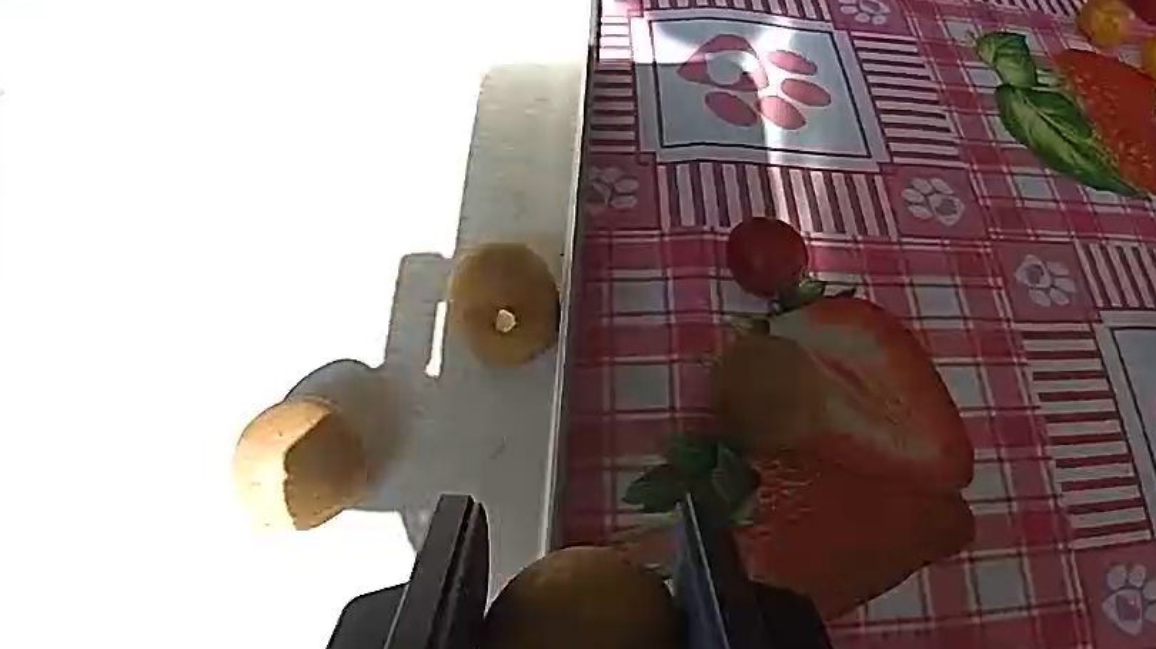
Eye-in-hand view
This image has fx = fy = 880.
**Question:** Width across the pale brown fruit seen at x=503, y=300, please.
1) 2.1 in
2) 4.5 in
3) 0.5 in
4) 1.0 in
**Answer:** 4

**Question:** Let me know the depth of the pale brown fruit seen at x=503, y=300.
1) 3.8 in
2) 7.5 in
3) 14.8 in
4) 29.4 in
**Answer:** 2

